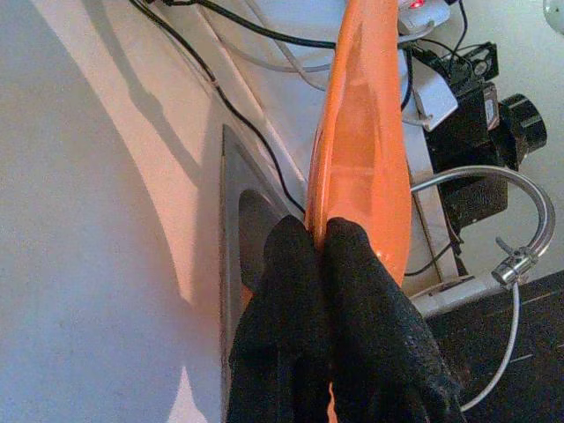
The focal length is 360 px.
| camera range to point (206, 359) | 201 mm. |
| deeper of point (104, 323) and point (331, 294) | Point (104, 323). |
| less depth (point (27, 42) vs point (400, 229)) | Point (27, 42). |
| point (375, 147) distance from viewpoint | 203 mm. |
| point (43, 163) distance to camera | 152 mm. |
| true distance point (400, 229) to point (104, 323) | 179 mm. |
